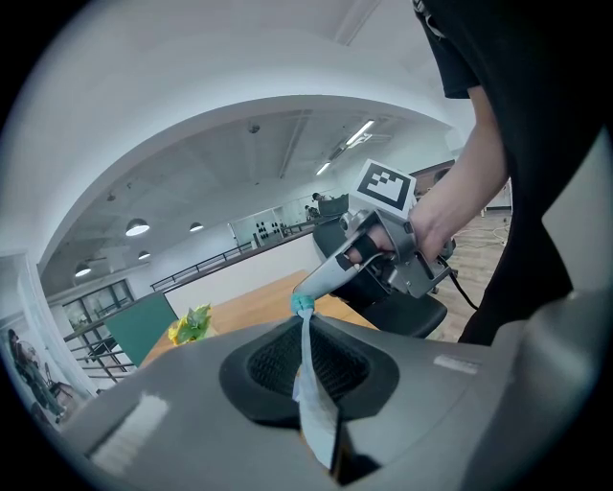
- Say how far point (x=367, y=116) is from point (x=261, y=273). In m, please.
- 4.580m
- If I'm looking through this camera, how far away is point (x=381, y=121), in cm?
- 322.9cm
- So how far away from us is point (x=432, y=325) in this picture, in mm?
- 508mm
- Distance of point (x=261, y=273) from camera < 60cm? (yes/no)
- no
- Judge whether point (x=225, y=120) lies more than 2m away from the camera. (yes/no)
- no
